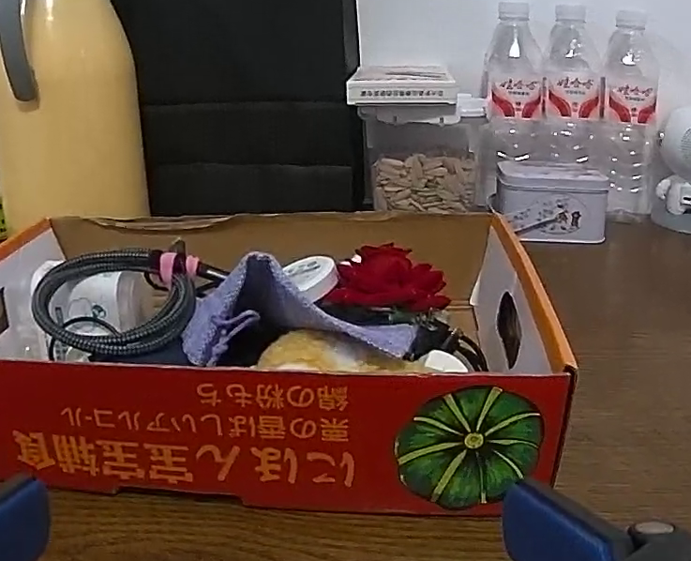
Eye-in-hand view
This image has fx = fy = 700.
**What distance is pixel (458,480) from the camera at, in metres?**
Depth: 0.273m.

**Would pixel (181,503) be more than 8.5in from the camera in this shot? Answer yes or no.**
Yes.

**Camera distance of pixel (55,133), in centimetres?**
54.2cm from the camera.

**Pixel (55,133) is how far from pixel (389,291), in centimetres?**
Just about 36.3cm.

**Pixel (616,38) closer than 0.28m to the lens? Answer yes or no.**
No.

